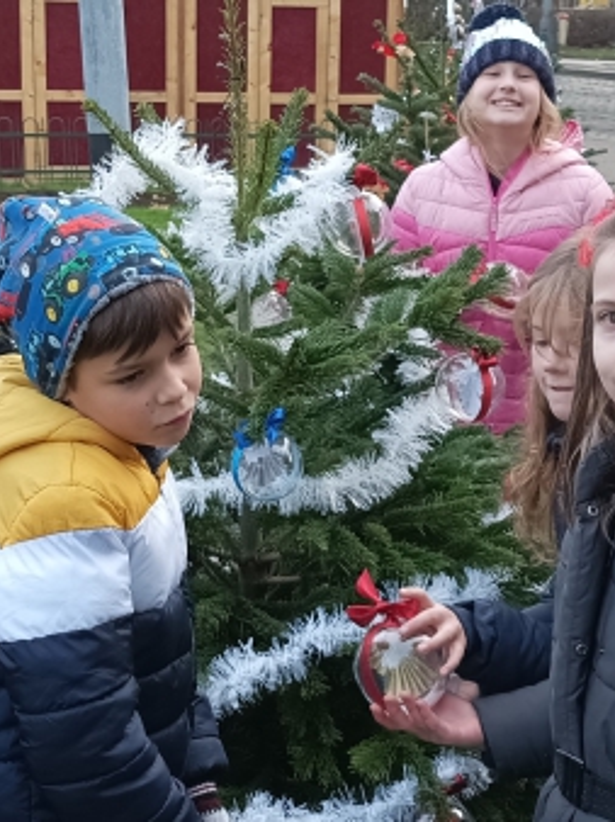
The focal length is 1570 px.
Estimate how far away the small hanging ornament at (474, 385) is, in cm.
356.8
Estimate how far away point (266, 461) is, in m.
3.057
